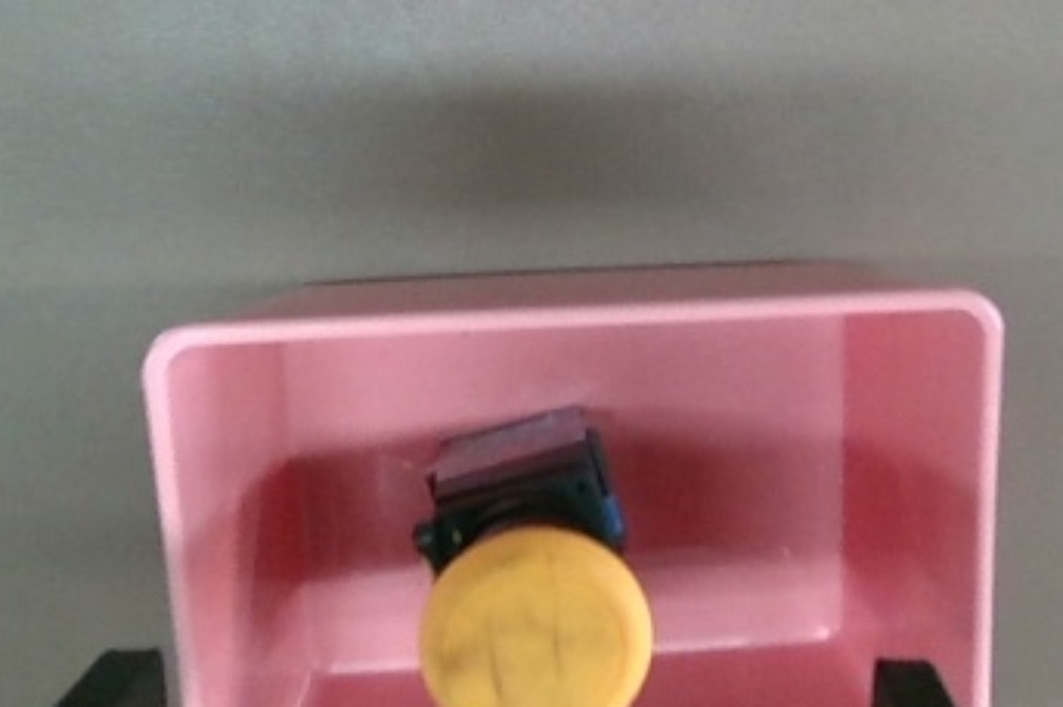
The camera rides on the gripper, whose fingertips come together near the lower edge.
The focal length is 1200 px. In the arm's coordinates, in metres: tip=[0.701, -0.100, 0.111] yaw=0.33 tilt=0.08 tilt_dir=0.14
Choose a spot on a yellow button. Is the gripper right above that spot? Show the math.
Yellow button: pixel (534, 621)
Going straight down, the gripper lands at: (525, 596)
Offset right in the image ≈ 0.002 m
Offset up in the image ≈ -0.005 m
Image right, in the arm's axes = (cos(yaw), sin(yaw)) = (cos(0.33), sin(0.33)) = (0.946, 0.324)
Image up, in the arm's axes = (-sin(yaw), cos(yaw)) = (-0.324, 0.946)
Move = offset right × image right + offset up × image up = 0.002 × (0.946, 0.324) + (-0.005) × (-0.324, 0.946) = (0.004, -0.004) m
Goal = tip + move = (0.701, -0.100) + (0.004, -0.004) = (0.705, -0.104) m
Length of the move = √(0.004² + (-0.004)²) = 0.006 m
Lined up (within 0.02 m)? 0.006 < 0.02, so yes
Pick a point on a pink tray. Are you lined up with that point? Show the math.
Pink tray: pixel (798, 417)
Going straight down, the gripper lands at: (525, 596)
Offset right in the image ≈ 0.065 m
Offset up in the image ≈ 0.005 m
Image right, in the arm's axes = (cos(yaw), sin(yaw)) = (cos(0.33), sin(0.33)) = (0.946, 0.324)
Image up, in the arm's axes = (-sin(yaw), cos(yaw)) = (-0.324, 0.946)
Move = offset right × image right + offset up × image up = 0.065 × (0.946, 0.324) + 0.005 × (-0.324, 0.946) = (0.060, 0.026) m
Goal = tip + move = (0.701, -0.100) + (0.060, 0.026) = (0.761, -0.074) m
Length of the move = √(0.060² + 0.026²) = 0.065 m
Lined up (within 0.02 m)? 0.065 ≥ 0.02, so no
